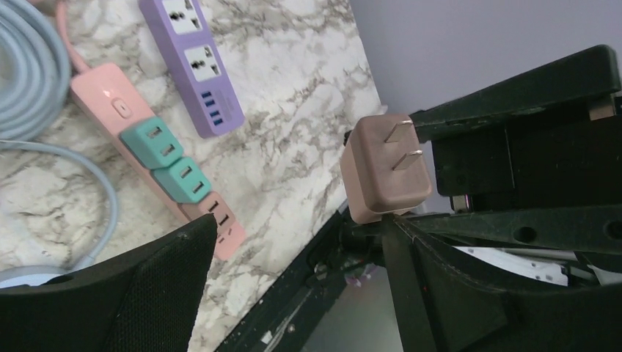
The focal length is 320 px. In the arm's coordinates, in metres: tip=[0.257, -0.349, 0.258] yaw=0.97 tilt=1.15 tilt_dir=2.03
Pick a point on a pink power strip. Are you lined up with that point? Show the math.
Pink power strip: pixel (106, 97)
Spot straight below the gripper: (120, 207)
Error right in the image ≈ -0.023 m
Error up in the image ≈ 0.098 m
Image right, in the arm's axes = (cos(yaw), sin(yaw)) = (cos(0.97), sin(0.97)) = (0.565, 0.825)
Image up, in the arm's axes = (-sin(yaw), cos(yaw)) = (-0.825, 0.565)
Move = error right × image right + error up × image up = -0.023 × (0.565, 0.825) + 0.098 × (-0.825, 0.565) = (-0.094, 0.036) m
Goal = tip + move = (0.257, -0.349) + (-0.094, 0.036) = (0.163, -0.313) m
Length of the move = √((-0.094)² + 0.036²) = 0.101 m
Lined up (within 0.02 m)? 0.101 ≥ 0.02, so no
